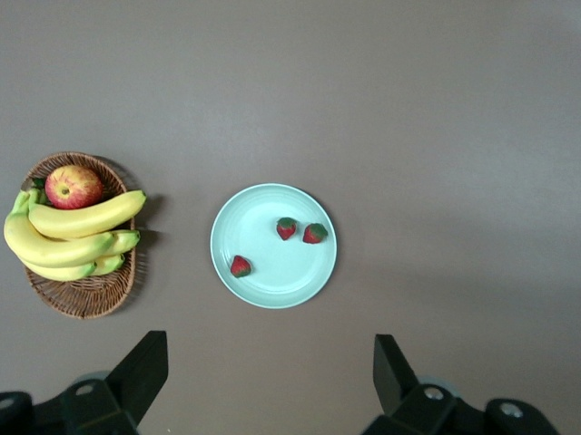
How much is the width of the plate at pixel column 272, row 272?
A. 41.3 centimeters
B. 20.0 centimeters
B. 20.0 centimeters
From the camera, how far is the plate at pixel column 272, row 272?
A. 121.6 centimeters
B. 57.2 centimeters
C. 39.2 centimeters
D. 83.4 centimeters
B. 57.2 centimeters
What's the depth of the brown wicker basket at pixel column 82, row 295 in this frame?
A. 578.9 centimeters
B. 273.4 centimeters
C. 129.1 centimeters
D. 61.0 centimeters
D. 61.0 centimeters
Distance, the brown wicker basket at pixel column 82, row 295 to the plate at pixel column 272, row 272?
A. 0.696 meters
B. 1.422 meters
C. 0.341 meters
C. 0.341 meters
